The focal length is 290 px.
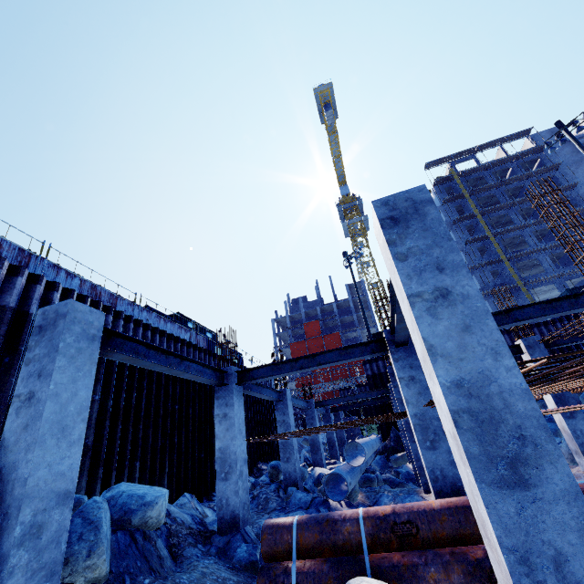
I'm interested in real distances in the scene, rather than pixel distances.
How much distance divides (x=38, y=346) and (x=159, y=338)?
940cm

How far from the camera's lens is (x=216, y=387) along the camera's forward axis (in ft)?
27.7

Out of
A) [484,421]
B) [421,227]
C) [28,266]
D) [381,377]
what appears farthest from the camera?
[381,377]

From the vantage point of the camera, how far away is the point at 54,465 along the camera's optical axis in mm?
3498

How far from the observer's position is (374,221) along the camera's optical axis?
357 cm

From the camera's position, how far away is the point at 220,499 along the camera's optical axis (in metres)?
7.18

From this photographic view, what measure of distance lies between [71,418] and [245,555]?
15.5 ft

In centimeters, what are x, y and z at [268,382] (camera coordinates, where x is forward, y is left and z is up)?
(2430, 194, -755)

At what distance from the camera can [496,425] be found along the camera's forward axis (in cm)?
220

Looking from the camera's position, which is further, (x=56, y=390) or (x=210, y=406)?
(x=210, y=406)

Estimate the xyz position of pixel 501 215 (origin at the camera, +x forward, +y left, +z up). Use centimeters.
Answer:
(4362, -3129, 1138)

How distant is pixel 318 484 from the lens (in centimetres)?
1227

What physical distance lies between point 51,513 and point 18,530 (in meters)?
0.33

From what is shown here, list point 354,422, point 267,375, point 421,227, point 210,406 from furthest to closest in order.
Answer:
point 210,406 → point 267,375 → point 354,422 → point 421,227

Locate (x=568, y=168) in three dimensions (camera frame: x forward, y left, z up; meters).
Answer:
(40.59, -38.50, 17.19)

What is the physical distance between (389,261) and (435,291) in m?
0.69

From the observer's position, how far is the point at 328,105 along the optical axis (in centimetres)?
5156

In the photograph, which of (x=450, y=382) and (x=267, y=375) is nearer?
(x=450, y=382)

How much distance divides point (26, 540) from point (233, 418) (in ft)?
16.6

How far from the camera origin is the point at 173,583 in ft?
14.9

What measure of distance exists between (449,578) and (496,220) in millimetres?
51673

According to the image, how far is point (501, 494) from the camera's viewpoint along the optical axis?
2.03 meters

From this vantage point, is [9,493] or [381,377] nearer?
[9,493]
